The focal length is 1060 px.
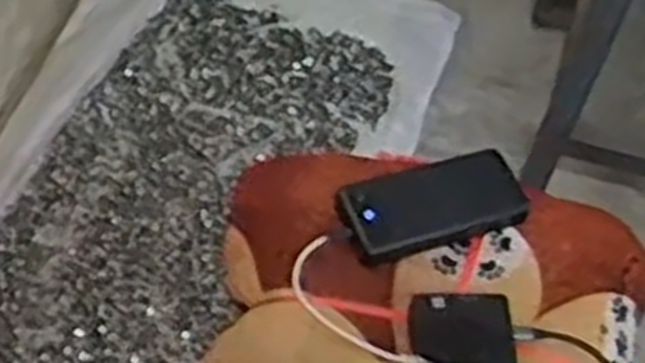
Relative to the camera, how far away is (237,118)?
1532mm

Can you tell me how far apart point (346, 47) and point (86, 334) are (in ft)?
2.008

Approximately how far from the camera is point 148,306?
133.9 centimetres

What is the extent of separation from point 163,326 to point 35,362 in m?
0.159

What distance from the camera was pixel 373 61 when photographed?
1.618 m

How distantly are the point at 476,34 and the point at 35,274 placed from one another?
754mm

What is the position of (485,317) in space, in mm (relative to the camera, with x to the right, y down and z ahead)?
(126, 105, 815)

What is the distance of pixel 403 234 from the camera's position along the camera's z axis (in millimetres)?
875

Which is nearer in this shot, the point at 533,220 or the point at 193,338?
the point at 533,220

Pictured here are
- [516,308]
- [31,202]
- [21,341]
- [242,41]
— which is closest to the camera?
[516,308]

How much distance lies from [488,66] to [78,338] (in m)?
0.734

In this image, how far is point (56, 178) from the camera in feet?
4.759

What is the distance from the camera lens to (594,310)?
2.812 feet

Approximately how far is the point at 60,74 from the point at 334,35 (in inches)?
16.46

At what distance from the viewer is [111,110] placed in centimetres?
152.3

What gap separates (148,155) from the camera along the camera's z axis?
148.8 centimetres

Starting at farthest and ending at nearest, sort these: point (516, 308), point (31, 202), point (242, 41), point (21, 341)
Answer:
point (242, 41) > point (31, 202) > point (21, 341) > point (516, 308)

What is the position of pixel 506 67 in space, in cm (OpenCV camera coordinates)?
(28.0, -17.3, 161.9)

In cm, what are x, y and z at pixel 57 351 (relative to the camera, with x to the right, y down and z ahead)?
(-32.4, 20.7, 128.9)

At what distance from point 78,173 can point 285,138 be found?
0.960ft

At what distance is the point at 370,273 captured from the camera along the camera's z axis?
34.22 inches

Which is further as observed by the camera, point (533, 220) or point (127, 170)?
point (127, 170)

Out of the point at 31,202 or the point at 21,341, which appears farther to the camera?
the point at 31,202
